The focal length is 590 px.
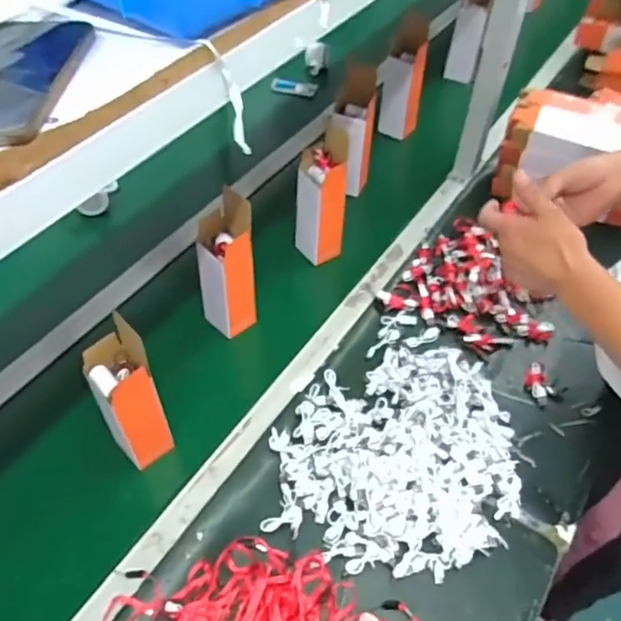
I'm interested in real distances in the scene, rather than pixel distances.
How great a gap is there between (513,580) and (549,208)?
0.45 meters

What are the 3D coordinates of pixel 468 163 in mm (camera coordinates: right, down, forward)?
(322, -298, 1204)

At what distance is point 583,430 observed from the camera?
86.3 centimetres

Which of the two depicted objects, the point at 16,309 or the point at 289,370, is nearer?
the point at 289,370

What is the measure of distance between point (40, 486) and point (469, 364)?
2.088 feet

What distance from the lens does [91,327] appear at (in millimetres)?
944

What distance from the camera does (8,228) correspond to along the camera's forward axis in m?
0.37

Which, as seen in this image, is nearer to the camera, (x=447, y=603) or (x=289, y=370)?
(x=447, y=603)

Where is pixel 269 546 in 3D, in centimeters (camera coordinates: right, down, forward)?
(-5.1, 29.4, 73.6)

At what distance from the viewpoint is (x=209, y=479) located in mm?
790

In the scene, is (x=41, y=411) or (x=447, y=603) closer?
(x=447, y=603)

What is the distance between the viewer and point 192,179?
148.5 centimetres

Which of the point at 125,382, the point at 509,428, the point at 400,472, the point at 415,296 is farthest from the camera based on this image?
the point at 415,296

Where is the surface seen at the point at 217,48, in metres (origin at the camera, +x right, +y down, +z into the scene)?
(-0.070, -0.199, 0.450)

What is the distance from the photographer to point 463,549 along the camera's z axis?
0.73m

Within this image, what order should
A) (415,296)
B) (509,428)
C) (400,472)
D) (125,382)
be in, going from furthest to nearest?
(415,296), (509,428), (400,472), (125,382)

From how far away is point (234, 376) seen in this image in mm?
939

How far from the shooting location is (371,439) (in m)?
0.81

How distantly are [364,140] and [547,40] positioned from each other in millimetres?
1324

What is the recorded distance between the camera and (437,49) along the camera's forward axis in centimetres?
143.5

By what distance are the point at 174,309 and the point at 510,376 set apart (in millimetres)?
546

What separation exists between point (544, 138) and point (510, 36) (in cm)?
18.4

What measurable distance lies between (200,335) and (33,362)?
25.8cm
